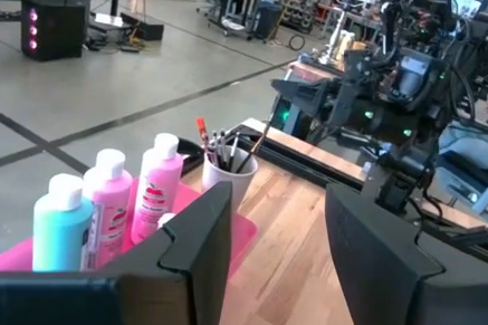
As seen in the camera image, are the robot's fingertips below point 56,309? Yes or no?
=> no
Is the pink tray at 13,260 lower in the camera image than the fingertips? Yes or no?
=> yes
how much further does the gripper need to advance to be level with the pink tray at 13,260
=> 19 cm
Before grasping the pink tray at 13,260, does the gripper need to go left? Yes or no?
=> yes
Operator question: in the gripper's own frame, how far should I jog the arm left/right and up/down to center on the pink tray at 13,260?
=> 24 cm left; 17 cm down
